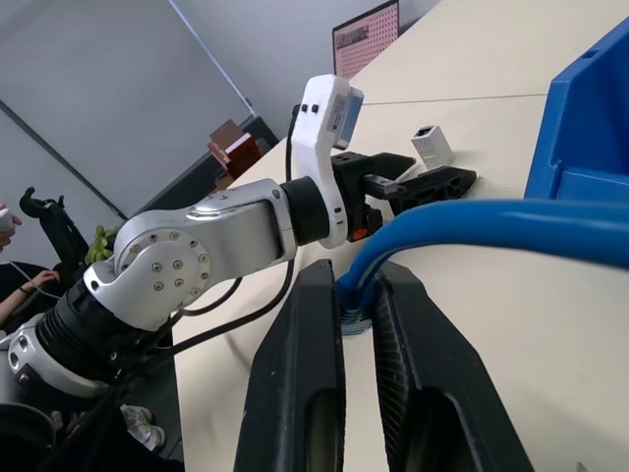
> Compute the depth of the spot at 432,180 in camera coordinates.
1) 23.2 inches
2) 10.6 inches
2) 10.6 inches
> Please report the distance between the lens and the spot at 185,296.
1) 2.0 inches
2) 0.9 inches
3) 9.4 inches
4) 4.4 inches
3) 9.4 inches
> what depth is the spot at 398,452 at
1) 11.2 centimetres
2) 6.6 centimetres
2) 6.6 centimetres
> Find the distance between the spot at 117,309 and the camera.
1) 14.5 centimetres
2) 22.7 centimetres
2) 22.7 centimetres
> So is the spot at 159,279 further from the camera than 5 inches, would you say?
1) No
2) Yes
2) Yes
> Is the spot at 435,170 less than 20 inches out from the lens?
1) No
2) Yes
2) Yes
